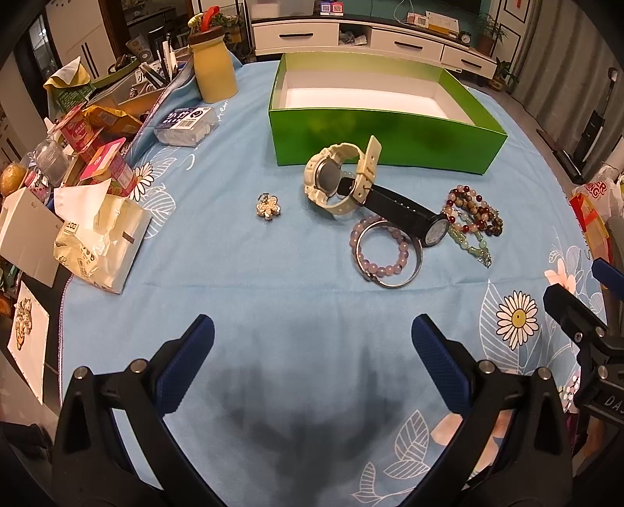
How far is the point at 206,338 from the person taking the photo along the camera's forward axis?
97mm

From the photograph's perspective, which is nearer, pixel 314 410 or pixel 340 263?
pixel 314 410

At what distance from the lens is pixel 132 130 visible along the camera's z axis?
0.297m

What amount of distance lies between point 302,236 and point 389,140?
13.3cm

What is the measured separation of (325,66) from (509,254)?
0.371 m

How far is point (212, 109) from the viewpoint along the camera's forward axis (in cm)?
27.6

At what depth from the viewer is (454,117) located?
0.953 feet

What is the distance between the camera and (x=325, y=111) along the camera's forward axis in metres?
0.191

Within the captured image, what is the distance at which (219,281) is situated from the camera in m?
0.191

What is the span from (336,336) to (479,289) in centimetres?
14.3

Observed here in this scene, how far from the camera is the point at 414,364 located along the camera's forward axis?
0.157 metres

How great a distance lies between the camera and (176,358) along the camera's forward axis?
70mm

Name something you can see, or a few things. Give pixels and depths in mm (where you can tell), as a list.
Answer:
- purple bead bracelet (380, 249)
- blue floral table (241, 273): 195 mm

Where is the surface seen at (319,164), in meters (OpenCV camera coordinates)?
(0.007, -0.073, 0.203)

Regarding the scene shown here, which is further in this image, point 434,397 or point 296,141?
point 296,141

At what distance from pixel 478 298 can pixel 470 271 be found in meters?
0.028

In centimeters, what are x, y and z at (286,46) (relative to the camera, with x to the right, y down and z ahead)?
(-17.8, -143.5, 126.0)

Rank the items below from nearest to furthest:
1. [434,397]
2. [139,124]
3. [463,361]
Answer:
[463,361], [434,397], [139,124]
